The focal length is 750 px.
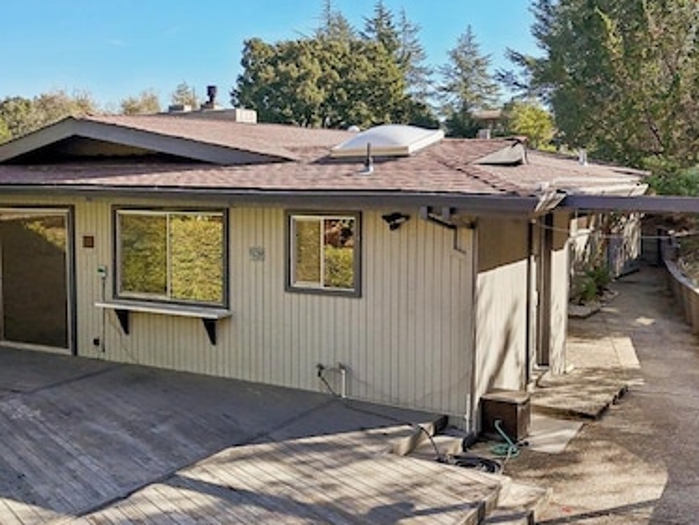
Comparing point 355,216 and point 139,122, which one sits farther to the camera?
point 139,122

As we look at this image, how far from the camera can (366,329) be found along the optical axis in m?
7.04

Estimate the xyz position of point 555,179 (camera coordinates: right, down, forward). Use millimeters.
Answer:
(2277, -929, 8487)

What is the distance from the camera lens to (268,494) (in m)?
4.96

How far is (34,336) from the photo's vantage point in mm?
8966

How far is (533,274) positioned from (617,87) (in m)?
15.7

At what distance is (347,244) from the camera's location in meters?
7.07

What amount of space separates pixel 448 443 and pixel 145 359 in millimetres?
3644

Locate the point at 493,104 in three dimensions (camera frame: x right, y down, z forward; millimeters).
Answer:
(7769, -8600, 41158)

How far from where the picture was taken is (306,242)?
23.8 feet

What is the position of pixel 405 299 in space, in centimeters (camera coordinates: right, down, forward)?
(50, 33, 685)

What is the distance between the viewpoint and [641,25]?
70.2ft

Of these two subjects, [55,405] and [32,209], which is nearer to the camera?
[55,405]

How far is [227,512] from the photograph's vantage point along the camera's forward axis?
4.63 meters

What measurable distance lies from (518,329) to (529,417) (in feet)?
3.57

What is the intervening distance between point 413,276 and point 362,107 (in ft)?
89.8

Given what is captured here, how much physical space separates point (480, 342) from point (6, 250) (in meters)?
6.01

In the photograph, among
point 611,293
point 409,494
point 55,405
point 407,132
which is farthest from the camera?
point 611,293

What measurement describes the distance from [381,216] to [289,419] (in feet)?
6.55

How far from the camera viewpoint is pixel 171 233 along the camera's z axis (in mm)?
7896

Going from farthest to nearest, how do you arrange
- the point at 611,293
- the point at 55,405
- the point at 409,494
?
the point at 611,293 > the point at 55,405 > the point at 409,494

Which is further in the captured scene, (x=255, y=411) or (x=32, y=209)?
(x=32, y=209)

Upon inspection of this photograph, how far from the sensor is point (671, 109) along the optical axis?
20413 mm
